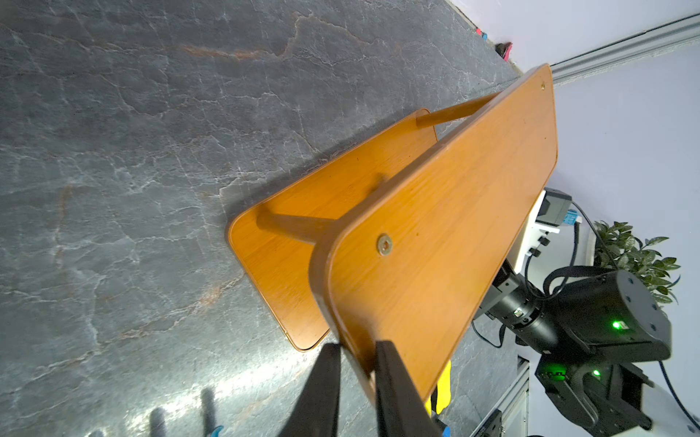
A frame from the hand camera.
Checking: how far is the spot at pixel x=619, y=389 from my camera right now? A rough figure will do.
9 in
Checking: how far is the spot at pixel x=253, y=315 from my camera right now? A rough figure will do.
8 in
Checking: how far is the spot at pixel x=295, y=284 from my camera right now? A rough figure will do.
9 in
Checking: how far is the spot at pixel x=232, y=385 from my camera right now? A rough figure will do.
8 in
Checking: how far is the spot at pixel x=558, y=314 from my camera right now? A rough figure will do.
10 in
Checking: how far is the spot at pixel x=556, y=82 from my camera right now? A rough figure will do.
24 in
